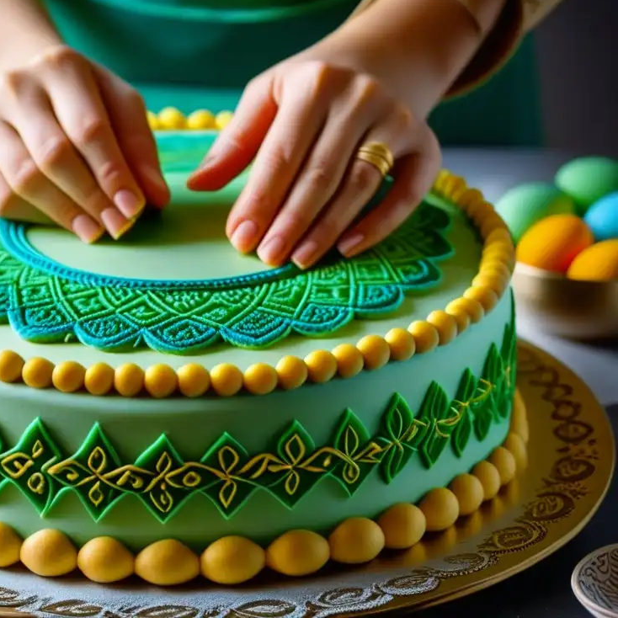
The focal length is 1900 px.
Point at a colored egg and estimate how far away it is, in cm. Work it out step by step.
Location: (532, 206)
Edge pixels: (499, 214), (568, 195)
Size in pixels = sqrt((568 - 499)**2 + (214 - 195)**2) = 72 px
Physical size ~ 4.6 cm
Depth = focal length * physical size / size in pixels = 1900 * 4.6 / 72 = 121.4 cm
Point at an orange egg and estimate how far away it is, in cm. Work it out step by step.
Location: (554, 242)
Edge pixels: (516, 258), (589, 229)
Size in pixels = sqrt((589 - 516)**2 + (258 - 229)**2) = 79 px
Physical size ~ 4.8 cm
Depth = focal length * physical size / size in pixels = 1900 * 4.8 / 79 = 115.4 cm
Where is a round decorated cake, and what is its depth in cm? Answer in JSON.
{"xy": [176, 385], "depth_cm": 89.9}
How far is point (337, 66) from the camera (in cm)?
101.4
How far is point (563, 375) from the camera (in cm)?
112.2
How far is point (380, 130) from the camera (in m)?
1.012
